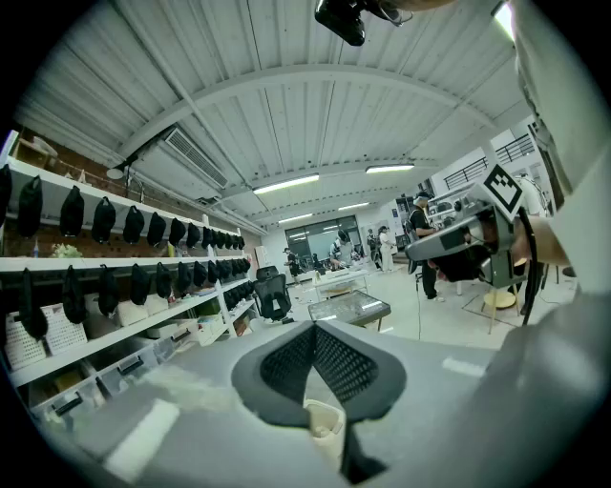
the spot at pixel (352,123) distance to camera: 1603 mm
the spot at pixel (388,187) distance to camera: 4105 mm
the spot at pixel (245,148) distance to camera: 1718 mm
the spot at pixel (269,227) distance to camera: 4924 mm
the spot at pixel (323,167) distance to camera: 2548 mm
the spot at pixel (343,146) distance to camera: 2080 mm
